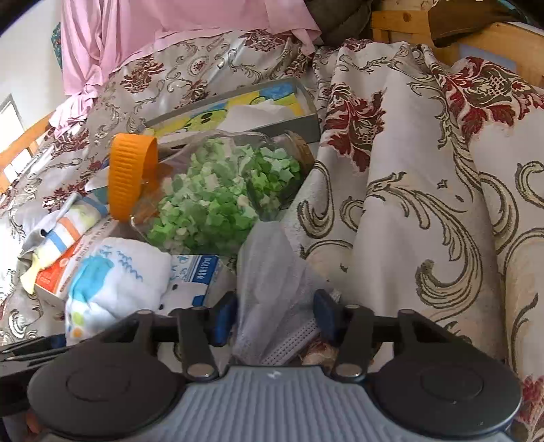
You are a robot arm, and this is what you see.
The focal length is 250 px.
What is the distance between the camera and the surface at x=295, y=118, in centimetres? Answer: The distance between the lens and the surface at x=295, y=118 is 26.1cm.
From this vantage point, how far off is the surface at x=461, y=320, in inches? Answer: The surface at x=461, y=320 sits 4.4in from the camera.
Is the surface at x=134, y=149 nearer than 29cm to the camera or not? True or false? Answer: true
